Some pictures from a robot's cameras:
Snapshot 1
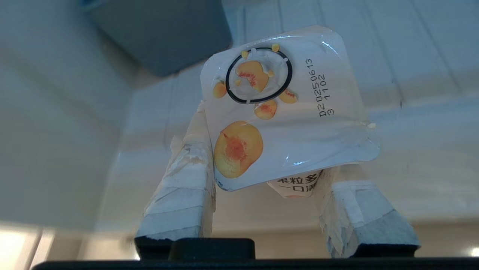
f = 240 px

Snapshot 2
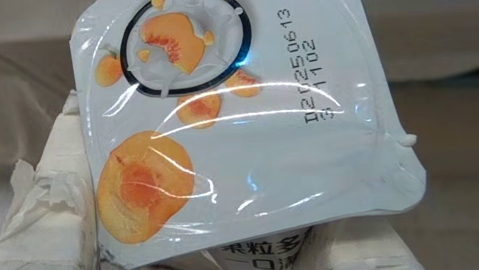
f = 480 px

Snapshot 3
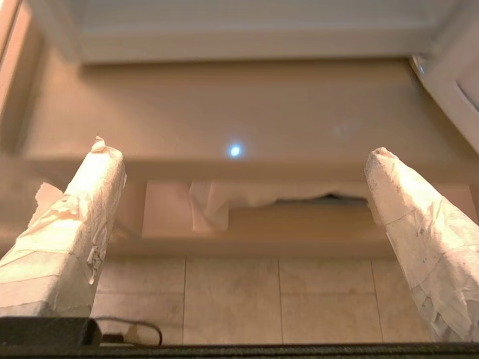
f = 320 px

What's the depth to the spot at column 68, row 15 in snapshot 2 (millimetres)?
Somewhere near 260 mm.

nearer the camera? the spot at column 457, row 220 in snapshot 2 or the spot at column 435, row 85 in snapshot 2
It looks like the spot at column 435, row 85 in snapshot 2 is nearer.

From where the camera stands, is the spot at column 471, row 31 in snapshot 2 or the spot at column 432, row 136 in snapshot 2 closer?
Pretty sure it's the spot at column 471, row 31 in snapshot 2.

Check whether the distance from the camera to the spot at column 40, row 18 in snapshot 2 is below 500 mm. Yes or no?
yes

